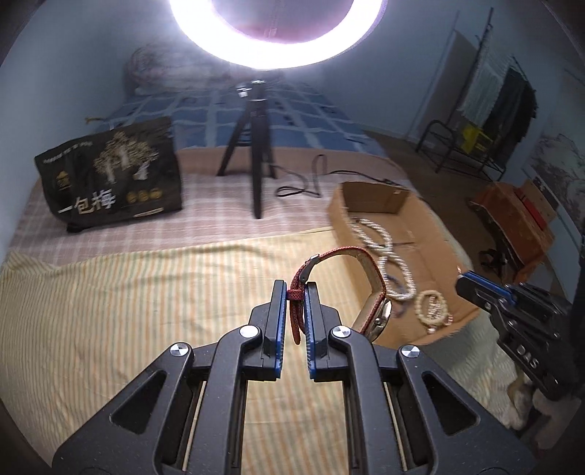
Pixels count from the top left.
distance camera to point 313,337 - 8 centimeters
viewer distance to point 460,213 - 122 centimeters
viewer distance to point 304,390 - 19 centimeters
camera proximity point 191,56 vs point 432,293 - point 432,293
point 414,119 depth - 173 centimeters
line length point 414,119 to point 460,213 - 107 centimeters
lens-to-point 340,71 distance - 134 centimeters
